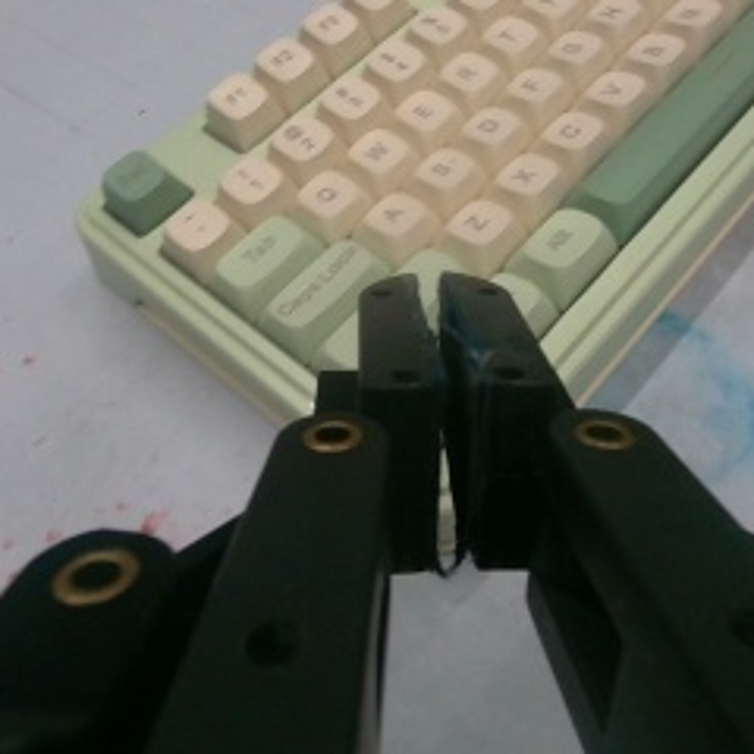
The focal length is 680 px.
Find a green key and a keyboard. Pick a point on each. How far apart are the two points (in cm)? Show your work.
Green key: at (620, 193), depth ≈ 16.1 cm
Keyboard: at (532, 146), depth ≈ 17.8 cm
Difference in the image plane ≈ 2.4 cm
Depth difference = 17.8 - 16.1 = 1.7 cm
Straight-line distance = √(difference in the image plane² + depth difference²) = √(2.4² + 1.7²) = 2.9 cm
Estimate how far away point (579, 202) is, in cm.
16.5
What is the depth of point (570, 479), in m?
0.07
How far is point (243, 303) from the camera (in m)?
0.16
